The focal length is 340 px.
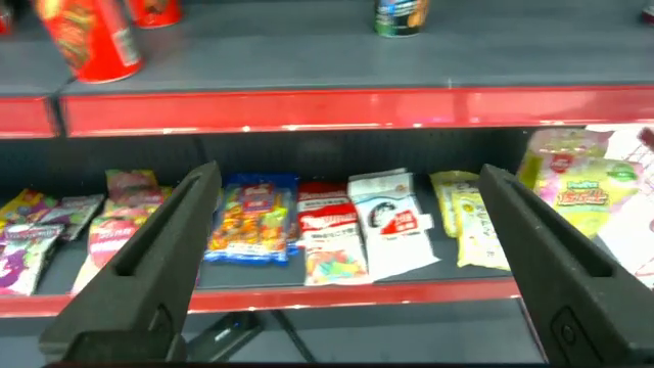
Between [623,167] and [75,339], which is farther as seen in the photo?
[623,167]

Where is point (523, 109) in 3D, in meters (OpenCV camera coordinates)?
(0.208, -0.086, 0.350)

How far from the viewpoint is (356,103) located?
0.342 metres

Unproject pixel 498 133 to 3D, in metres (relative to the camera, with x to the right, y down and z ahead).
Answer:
(0.392, -0.131, 0.758)

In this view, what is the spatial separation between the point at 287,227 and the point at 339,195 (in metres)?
0.137

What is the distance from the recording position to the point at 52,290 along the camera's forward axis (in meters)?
0.639

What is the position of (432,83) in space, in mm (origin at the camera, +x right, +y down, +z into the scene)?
(109, -111, 342)

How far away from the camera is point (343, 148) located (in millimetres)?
769

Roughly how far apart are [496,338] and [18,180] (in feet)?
4.370

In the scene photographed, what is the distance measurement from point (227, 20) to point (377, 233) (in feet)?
1.496

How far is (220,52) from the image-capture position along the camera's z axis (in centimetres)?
39.8

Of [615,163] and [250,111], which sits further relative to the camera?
[615,163]

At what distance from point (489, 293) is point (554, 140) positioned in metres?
0.326

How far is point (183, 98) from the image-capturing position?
13.14 inches

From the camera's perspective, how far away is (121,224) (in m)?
0.689

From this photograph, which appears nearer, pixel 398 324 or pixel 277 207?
pixel 277 207

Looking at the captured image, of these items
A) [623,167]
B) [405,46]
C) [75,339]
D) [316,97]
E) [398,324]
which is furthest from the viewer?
[398,324]

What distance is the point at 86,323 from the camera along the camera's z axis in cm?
6.6

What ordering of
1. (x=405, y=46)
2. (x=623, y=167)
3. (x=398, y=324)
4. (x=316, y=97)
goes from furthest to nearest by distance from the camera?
(x=398, y=324) > (x=623, y=167) > (x=405, y=46) > (x=316, y=97)

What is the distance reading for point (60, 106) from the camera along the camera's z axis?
337 mm

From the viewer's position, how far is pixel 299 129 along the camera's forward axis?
13.70 inches

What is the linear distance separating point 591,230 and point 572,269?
74.5 centimetres

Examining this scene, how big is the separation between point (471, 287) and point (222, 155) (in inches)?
23.72
